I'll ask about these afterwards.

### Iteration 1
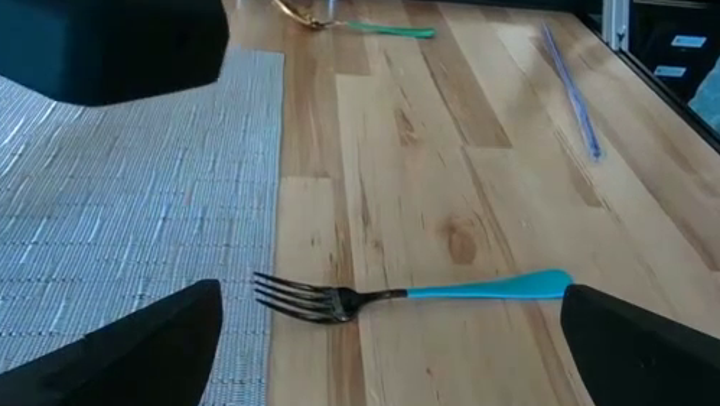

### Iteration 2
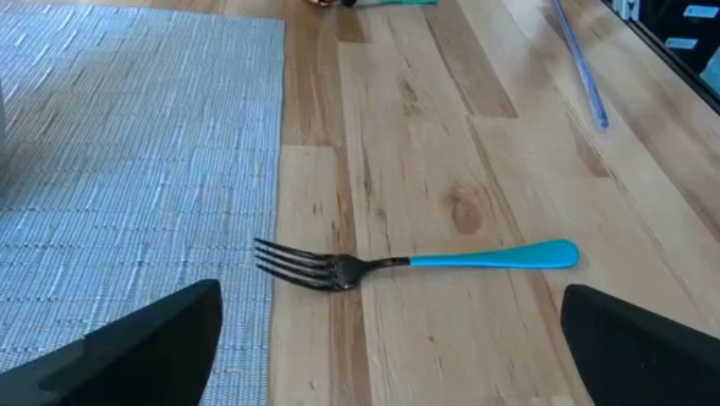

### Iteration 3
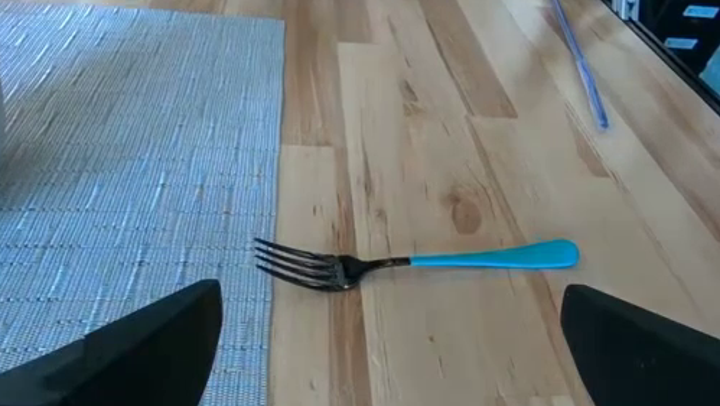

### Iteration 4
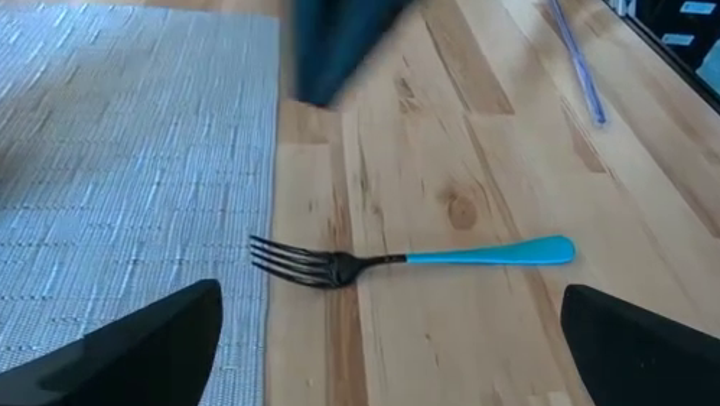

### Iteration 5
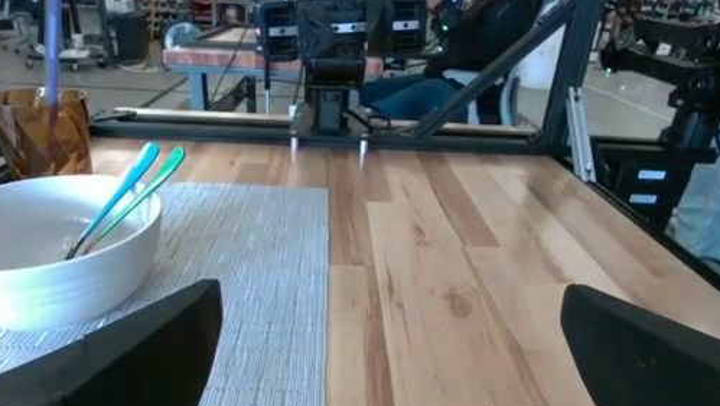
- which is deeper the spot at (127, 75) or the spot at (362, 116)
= spot at (127, 75)
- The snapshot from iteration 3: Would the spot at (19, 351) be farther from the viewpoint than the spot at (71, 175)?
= no
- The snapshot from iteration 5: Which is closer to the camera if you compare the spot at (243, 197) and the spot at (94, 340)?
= spot at (94, 340)
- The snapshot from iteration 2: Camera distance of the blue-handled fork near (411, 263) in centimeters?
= 24.0
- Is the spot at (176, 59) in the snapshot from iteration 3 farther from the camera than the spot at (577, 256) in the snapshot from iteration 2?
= yes
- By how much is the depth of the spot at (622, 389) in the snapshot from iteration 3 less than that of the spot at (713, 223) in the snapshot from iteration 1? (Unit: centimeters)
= 23.8
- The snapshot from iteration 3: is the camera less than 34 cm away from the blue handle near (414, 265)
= yes
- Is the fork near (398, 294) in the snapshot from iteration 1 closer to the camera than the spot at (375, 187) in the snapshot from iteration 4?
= yes
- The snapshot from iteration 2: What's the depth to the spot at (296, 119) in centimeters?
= 32.3
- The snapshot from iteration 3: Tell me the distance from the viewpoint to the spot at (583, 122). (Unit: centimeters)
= 36.6
